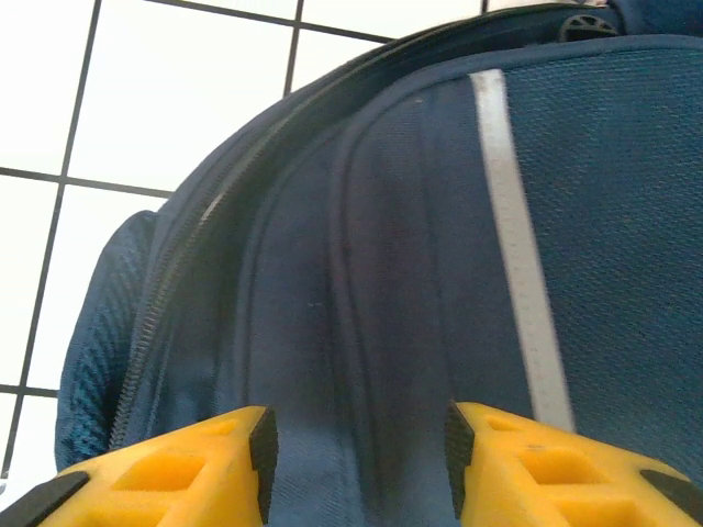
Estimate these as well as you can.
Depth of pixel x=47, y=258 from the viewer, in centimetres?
~20.4 centimeters
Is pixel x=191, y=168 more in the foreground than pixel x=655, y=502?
No
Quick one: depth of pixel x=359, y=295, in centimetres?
~14.2 centimeters
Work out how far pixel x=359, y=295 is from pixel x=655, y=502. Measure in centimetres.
~9.7 centimeters
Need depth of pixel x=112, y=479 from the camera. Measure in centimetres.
~6.3 centimeters
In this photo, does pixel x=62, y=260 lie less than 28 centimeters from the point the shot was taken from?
Yes
